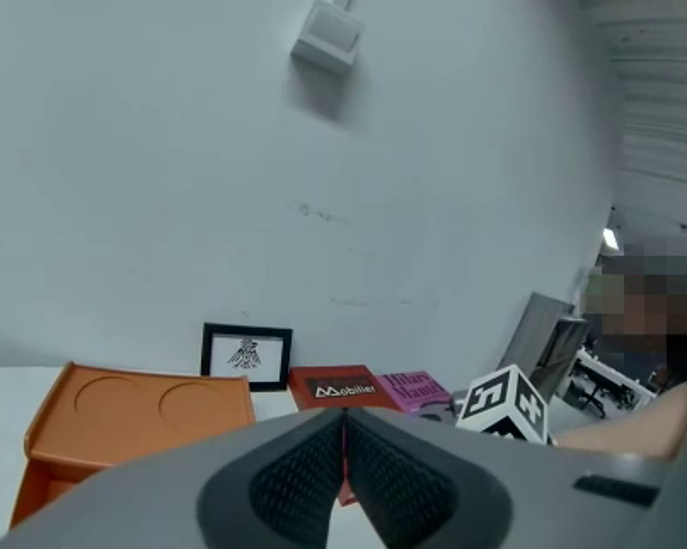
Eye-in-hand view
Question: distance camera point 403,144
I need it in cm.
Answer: About 44.4 centimeters.

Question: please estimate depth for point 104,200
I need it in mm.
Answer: About 268 millimeters.

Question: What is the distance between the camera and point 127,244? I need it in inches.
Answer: About 11.8 inches.

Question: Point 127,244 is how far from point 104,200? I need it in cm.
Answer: About 7.0 centimeters.

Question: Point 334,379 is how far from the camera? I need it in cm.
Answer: About 46.2 centimeters.

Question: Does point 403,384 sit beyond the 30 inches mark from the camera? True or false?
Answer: False.

